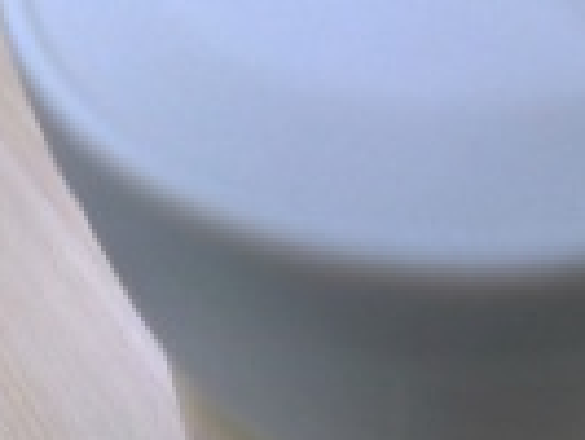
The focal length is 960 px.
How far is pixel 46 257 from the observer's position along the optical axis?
19.8 centimetres

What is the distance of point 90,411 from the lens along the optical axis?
17.8 cm

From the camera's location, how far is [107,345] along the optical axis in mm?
185

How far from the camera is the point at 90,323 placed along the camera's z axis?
188mm

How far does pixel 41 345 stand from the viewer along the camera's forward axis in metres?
0.19

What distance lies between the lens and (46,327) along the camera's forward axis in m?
0.19
